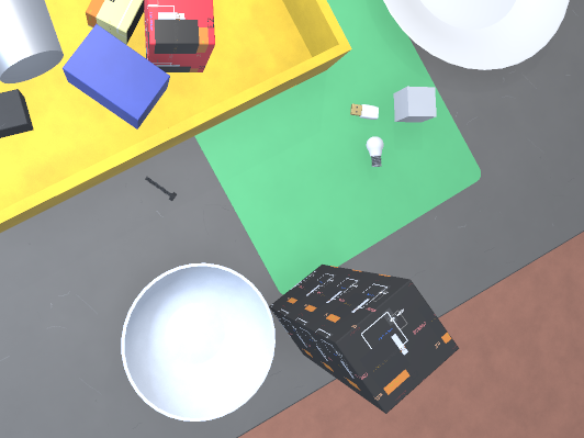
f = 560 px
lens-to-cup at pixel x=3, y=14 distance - 465mm
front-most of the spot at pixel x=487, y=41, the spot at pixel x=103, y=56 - The spot at pixel x=103, y=56
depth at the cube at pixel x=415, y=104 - 631mm
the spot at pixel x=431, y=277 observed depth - 669mm
